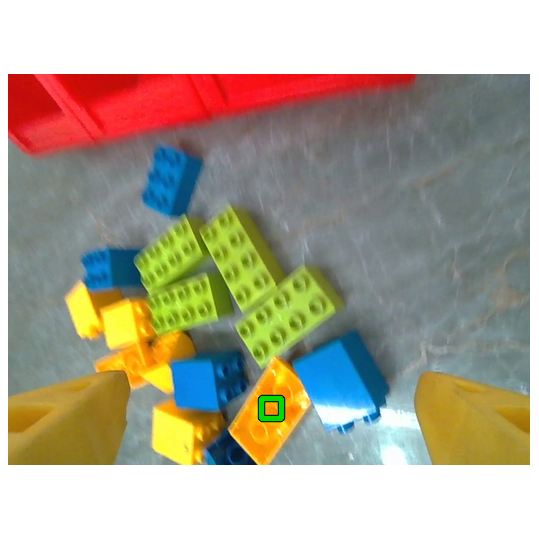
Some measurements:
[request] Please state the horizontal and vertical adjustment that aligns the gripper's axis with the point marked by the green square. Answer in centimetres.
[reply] left by 0.1, down by 9.0
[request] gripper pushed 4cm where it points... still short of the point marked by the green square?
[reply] Yes.
